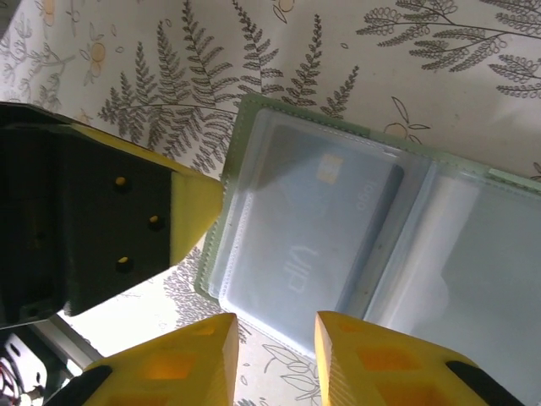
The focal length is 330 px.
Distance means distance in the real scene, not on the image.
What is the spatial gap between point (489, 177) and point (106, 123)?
20.3 centimetres

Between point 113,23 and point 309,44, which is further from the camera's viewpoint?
point 113,23

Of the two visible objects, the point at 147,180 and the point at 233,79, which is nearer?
the point at 147,180

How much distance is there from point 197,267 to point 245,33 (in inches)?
4.77

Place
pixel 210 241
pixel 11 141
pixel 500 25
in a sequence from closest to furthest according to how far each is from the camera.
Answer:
pixel 11 141 → pixel 500 25 → pixel 210 241

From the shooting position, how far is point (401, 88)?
0.407ft

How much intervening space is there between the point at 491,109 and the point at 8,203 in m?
0.153

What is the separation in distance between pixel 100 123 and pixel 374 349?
0.203m

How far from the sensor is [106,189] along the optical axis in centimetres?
9.9

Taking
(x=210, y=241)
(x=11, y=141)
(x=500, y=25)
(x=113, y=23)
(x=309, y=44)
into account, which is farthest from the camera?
(x=113, y=23)

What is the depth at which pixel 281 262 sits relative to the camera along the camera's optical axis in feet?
0.467

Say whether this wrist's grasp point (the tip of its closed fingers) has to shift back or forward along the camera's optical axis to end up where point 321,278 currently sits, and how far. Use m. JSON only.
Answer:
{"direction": "forward", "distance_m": 0.042}

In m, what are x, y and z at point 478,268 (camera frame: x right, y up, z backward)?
(0.071, -0.023, -0.112)

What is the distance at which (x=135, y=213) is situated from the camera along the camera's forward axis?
10.7 cm

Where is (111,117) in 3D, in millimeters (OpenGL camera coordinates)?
(-99, 52, -200)

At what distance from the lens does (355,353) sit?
6.8cm

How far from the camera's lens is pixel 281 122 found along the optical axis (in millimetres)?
134

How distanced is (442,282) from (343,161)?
57 mm

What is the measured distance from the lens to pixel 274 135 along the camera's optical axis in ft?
0.445

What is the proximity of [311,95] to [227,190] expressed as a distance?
0.057 m

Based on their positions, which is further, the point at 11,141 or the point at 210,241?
the point at 210,241

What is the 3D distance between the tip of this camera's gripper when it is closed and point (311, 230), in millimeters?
49

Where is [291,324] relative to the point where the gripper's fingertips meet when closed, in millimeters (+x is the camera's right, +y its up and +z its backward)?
(7, -18, -51)

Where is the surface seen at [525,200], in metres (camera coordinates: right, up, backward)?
(0.082, 0.001, -0.106)

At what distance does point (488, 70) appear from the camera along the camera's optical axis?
111mm

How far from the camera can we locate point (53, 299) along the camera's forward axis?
10.6cm

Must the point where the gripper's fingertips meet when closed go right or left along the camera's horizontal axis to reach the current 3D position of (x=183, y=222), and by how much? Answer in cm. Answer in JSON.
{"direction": "left", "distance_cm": 3.3}
